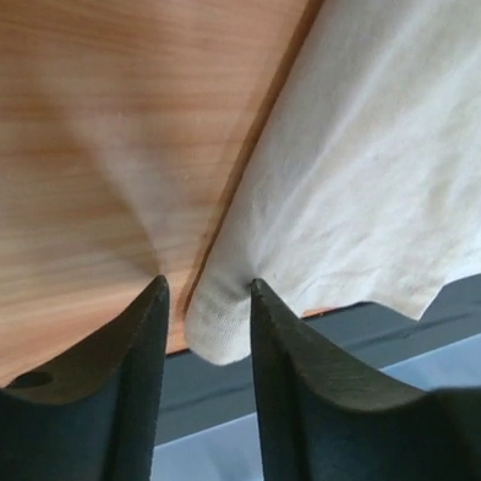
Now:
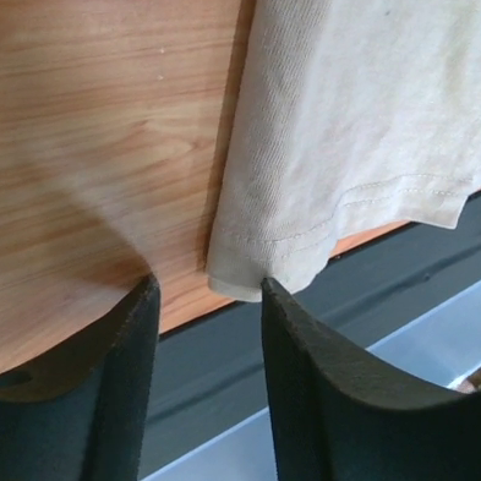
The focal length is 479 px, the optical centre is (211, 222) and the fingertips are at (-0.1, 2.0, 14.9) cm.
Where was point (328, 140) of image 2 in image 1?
[304, 242]
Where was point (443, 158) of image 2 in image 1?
[419, 260]
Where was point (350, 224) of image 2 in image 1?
[320, 301]
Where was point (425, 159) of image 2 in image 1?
[401, 258]
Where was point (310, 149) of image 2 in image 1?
[282, 249]
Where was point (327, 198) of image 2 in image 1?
[294, 287]
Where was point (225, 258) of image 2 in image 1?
[200, 322]
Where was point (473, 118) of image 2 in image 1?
[451, 235]
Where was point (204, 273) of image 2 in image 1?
[182, 327]
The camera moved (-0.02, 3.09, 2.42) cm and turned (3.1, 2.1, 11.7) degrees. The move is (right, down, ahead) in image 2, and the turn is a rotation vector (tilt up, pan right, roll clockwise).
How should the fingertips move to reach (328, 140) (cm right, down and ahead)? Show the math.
Match in image 1: (304, 242)
Lens distortion: small
Without the rotation = (304, 242) rotated by (-3.1, -2.1, -11.7) degrees = (291, 250)
Shift in y = 250 − 140 = 110 px
Pixels from centre = 250 − 222 = 28 px
Depth = (focal length × move down − pixels from centre × move ahead) / shift = (479 × 3.09 − 28 × 2.42) / 110 = (1480.11 − 67.76) / 110 = 1412.35 / 110 = 12.8 cm
Right of the camera = (x − centre x) × depth / focal length = (328 − 211) × 12.8 / 479 = 3.1 cm
Down from the camera = (y − centre y) × depth / focal length = (140 − 222) × 12.8 / 479 = -2.2 cm
Offset = (right, down, depth) − fingertips = (3.1, -2.2, 12.8) − (-0.1, 2.0, 14.9) = (3.2, -4.2, -2.1) cm
Between the fingers? no
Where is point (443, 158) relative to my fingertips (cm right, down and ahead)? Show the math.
Match in image 1: (419, 260)
Lens distortion: small
Without the rotation = (419, 260) rotated by (-3.1, -2.1, -11.7) degrees = (405, 244)
Shift in y = 244 − 158 = 86 px
Pixels from centre = 244 − 222 = 22 px
Depth = (focal length × move down − pixels from centre × move ahead) / shift = (479 × 3.09 − 22 × 2.42) / 86 = (1480.11 − 53.24) / 86 = 1426.87 / 86 = 16.6 cm
Right of the camera = (x − centre x) × depth / focal length = (443 − 211) × 16.6 / 479 = 8.0 cm
Down from the camera = (y − centre y) × depth / focal length = (158 − 222) × 16.6 / 479 = -2.2 cm
Offset = (right, down, depth) − fingertips = (8.0, -2.2, 16.6) − (-0.1, 2.0, 14.9) = (8.1, -4.2, 1.7) cm
Between the fingers? no
